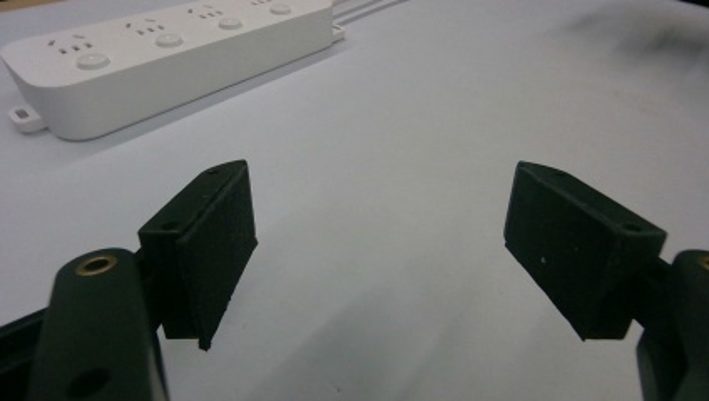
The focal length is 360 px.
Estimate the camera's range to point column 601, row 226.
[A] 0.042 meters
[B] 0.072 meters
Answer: B
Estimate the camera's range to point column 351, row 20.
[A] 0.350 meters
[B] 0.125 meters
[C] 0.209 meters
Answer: A
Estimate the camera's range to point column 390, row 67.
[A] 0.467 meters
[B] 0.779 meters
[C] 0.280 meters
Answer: C
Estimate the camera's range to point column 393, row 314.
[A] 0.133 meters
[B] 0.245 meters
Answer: A
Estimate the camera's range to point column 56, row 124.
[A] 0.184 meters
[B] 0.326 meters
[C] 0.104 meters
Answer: A
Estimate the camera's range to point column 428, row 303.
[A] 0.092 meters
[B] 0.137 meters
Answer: B
